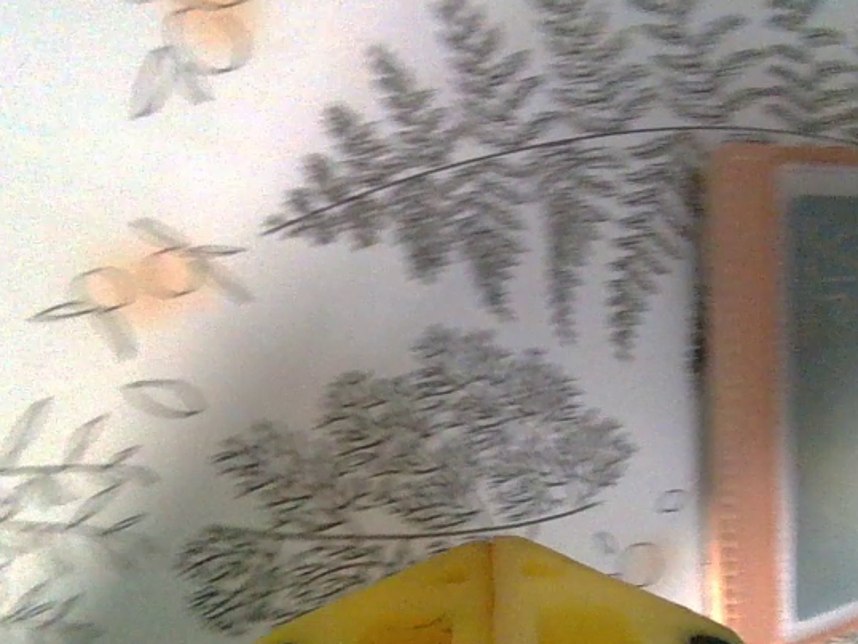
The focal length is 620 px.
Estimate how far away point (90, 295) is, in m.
0.083
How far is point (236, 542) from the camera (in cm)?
9.1
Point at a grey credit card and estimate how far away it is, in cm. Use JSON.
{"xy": [850, 410], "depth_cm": 12.7}
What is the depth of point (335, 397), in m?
0.096
